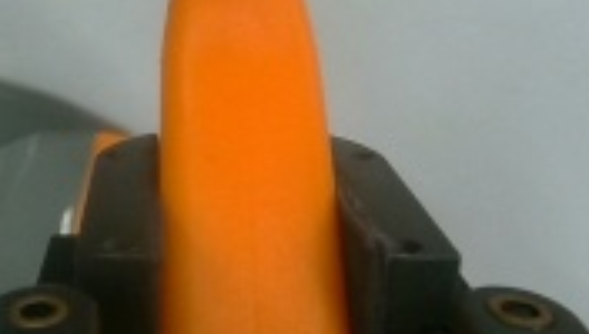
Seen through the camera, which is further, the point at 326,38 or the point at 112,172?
the point at 326,38

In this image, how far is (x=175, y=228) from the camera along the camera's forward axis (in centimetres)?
8.7

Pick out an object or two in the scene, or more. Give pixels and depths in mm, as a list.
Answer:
- orange brush (249, 258): 85 mm

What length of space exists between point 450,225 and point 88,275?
0.421 feet

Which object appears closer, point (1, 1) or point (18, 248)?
point (18, 248)

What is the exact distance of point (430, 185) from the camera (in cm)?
19.4

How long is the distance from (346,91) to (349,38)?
0.066 feet

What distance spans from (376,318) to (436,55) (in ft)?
0.490

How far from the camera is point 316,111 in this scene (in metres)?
0.097

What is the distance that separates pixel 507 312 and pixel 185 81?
0.156 ft

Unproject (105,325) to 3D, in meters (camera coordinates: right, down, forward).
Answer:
(-0.020, 0.017, 0.075)

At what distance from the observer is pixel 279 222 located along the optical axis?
0.088m

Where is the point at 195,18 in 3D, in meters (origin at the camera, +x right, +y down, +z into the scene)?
(-0.014, -0.021, 0.102)

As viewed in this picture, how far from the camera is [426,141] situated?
0.201 m

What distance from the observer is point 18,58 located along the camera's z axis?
21.2 centimetres

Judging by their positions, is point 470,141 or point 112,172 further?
point 470,141

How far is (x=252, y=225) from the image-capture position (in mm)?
87

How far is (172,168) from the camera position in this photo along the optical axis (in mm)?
91
